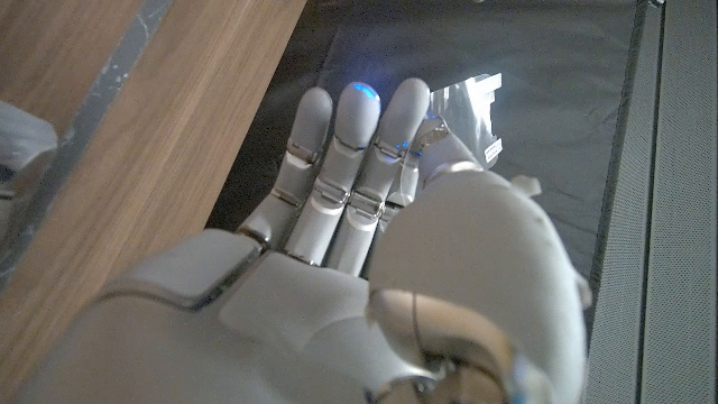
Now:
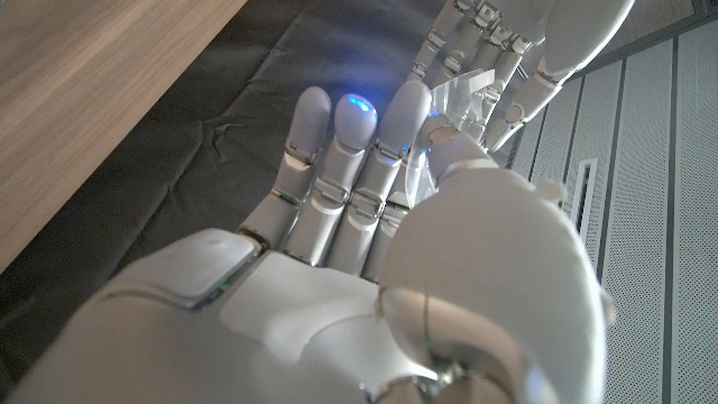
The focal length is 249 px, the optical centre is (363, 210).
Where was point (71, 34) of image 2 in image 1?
[163, 117]
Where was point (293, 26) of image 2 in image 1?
[335, 41]
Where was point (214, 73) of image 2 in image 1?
[277, 112]
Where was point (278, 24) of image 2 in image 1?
[322, 45]
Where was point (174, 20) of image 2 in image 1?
[236, 76]
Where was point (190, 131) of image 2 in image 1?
[267, 171]
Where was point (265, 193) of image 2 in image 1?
hidden
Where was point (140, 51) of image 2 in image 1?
[216, 113]
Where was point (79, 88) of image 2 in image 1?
[178, 160]
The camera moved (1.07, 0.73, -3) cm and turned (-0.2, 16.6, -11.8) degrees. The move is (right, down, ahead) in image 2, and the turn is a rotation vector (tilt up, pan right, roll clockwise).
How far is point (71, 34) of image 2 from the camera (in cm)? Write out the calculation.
Same point in image 1: (163, 117)
Lens distortion: small, but non-square pixels can throw off triangulation
Depth ≈ 20.8 cm
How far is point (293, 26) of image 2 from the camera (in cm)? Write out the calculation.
Same point in image 1: (335, 41)
Lens distortion: small, but non-square pixels can throw off triangulation
Depth ≈ 54.9 cm
